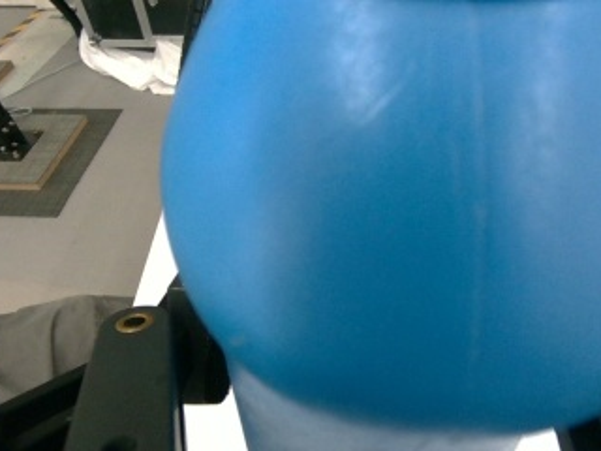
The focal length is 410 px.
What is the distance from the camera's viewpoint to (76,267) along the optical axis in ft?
3.80

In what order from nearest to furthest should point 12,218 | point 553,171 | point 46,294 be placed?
point 553,171 → point 46,294 → point 12,218

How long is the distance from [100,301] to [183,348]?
0.41 meters

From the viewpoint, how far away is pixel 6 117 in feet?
4.65

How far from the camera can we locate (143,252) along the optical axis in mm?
1191

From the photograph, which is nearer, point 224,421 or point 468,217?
point 468,217

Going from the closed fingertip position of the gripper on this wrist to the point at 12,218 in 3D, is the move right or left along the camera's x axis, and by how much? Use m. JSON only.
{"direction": "left", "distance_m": 0.911}

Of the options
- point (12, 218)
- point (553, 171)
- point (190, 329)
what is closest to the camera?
point (553, 171)

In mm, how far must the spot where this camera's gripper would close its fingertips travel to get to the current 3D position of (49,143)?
1688

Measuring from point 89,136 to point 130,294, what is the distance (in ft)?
2.56

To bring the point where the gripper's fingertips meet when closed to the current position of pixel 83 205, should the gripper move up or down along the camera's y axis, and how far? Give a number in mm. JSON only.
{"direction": "up", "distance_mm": 70}

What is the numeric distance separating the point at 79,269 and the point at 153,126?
0.67m

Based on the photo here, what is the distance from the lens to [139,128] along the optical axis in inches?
62.58

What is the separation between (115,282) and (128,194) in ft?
1.14

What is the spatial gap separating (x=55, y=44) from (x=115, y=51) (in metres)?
0.52

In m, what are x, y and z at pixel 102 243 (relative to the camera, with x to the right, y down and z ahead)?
(-0.584, 0.053, 1.218)

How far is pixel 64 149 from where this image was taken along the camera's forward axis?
58.36 inches

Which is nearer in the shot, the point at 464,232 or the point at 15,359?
the point at 464,232

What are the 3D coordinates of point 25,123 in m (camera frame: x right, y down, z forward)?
(-1.055, -0.394, 1.584)

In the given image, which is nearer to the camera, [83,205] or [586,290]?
[586,290]

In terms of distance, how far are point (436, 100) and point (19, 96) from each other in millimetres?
2167

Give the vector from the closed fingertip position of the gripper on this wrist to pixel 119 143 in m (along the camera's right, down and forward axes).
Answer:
(-0.685, -0.311, 1.420)

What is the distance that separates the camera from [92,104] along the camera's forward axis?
1.71 metres

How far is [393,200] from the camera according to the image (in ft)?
0.17

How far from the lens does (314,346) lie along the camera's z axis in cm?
5.9

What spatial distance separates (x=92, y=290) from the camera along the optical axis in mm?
1113

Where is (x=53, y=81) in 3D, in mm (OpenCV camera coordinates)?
(-1106, -645, 1846)
